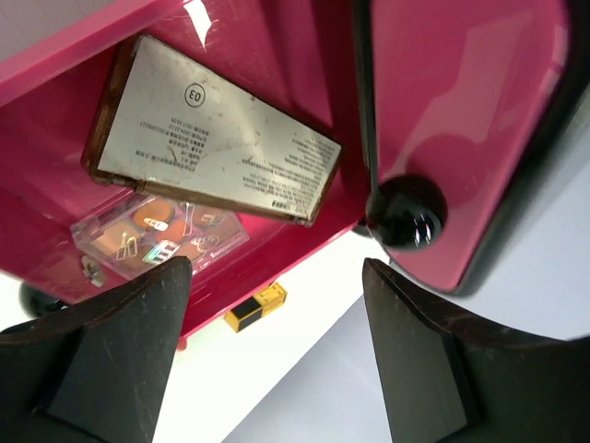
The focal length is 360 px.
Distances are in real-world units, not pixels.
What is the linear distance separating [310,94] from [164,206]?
8.8cm

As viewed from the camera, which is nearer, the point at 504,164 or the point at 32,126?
the point at 504,164

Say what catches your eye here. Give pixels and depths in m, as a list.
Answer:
- eyeshadow palette (152, 235): 0.180 m
- brown-edged compact (212, 134): 0.151 m
- open pink drawer (461, 111): 0.102 m

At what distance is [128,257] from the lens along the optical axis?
17.8 cm

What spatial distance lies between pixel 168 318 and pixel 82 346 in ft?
0.163

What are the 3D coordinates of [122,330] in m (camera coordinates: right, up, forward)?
(-0.042, -0.027, 0.091)

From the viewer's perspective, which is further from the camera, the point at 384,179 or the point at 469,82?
the point at 384,179

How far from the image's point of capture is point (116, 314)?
0.290ft

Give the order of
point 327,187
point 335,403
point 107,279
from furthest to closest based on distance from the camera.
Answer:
point 335,403
point 327,187
point 107,279

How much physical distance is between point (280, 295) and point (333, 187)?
0.227 metres

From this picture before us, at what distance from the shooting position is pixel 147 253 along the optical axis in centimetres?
18.4

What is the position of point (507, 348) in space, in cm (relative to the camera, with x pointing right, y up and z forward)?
(3.0, -1.7, 4.9)

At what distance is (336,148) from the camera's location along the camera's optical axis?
0.198 meters

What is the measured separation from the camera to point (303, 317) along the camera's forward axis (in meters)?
0.586

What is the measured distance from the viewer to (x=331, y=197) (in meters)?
0.237

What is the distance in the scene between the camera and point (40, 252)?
0.466ft

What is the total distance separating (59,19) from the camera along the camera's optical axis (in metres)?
0.151

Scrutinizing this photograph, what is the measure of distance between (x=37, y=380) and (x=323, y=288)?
0.526 metres
